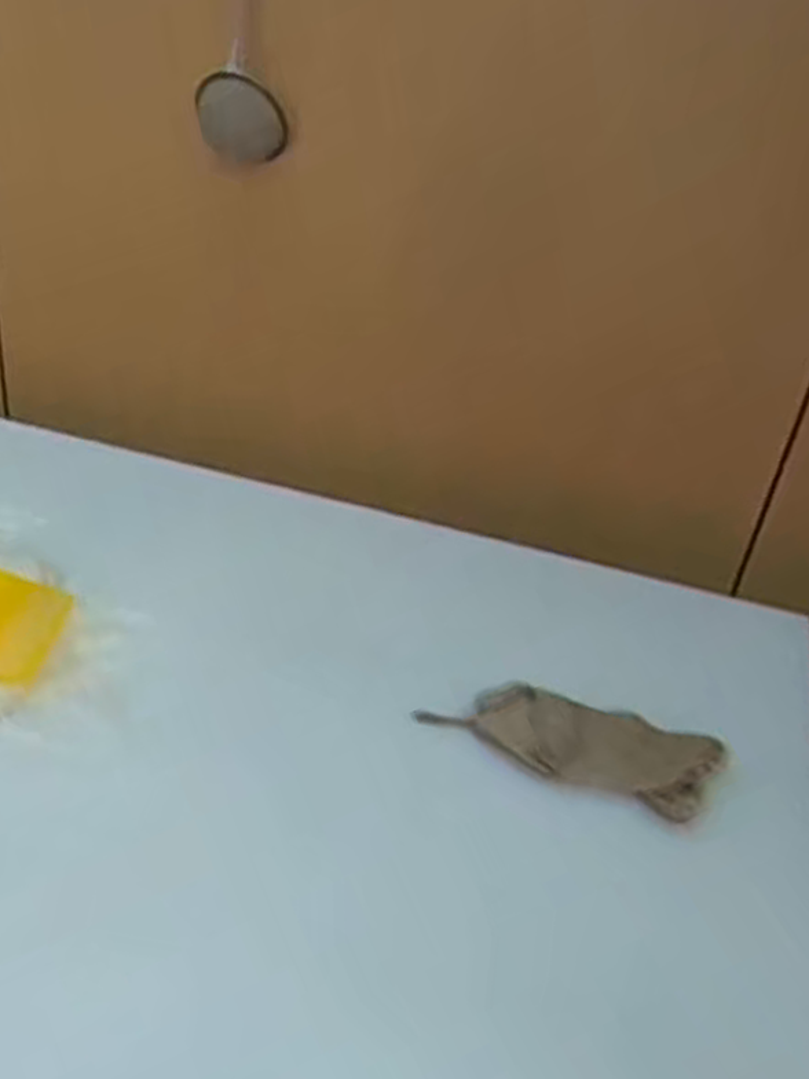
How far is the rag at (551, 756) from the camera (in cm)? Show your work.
Edges: (419, 710), (703, 805)
Physical span ≈ 24.5 cm
Span in the image = √((703 - 419)² + (805 - 710)²) = 299 px
Focal length ≈ 1070 px
Depth = focal length · physical span / span in the image = 1070 · 24.5 / 299 = 87.7 cm
